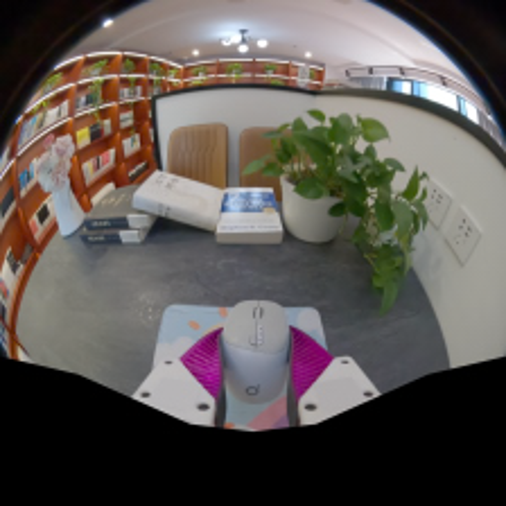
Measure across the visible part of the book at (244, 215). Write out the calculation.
Real size ≈ 12.9 cm
Opposite edges: (222, 215), (278, 215)
Size in pixels = 278 - 222 = 56 px
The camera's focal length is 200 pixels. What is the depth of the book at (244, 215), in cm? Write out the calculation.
Distance from the camera = focal length · real size / size in pixels = 200 · 12.9 / 56 = 46.1 cm
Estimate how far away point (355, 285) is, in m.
0.345
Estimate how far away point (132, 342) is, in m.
0.247
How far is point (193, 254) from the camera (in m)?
0.395
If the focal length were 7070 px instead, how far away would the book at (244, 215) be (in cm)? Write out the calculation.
Distance from the camera = focal length · real size / size in pixels = 7070 · 12.9 / 56 = 1628.6 cm
